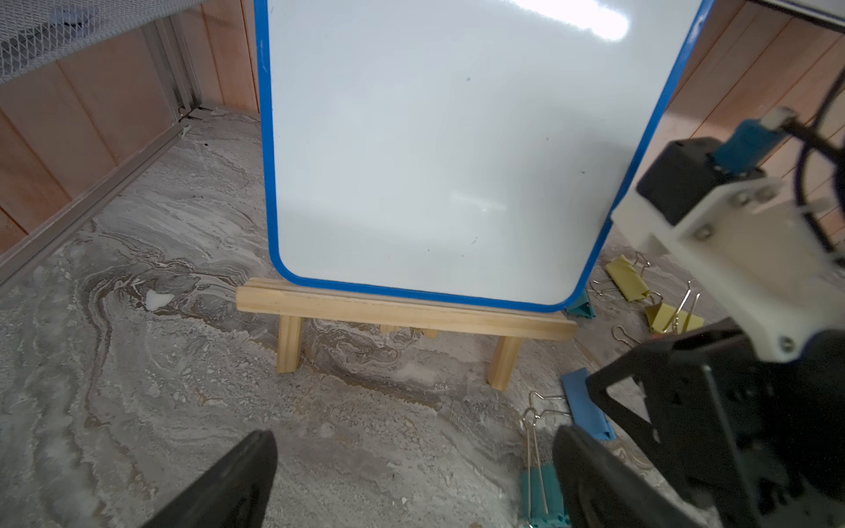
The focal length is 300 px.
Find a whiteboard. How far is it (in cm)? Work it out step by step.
Location: (459, 123)
Opposite edges: (264, 155), (641, 155)
Span in the image = 641 − 264 = 377 px
Actual span ≈ 20.8 cm
Distance from the camera = focal length × actual span / span in the image = 300 × 20.8 / 377 = 16.6 cm
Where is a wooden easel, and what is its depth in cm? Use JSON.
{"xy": [265, 295], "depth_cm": 17.6}
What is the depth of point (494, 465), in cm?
22.3
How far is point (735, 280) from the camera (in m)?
0.108
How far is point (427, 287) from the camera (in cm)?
19.6
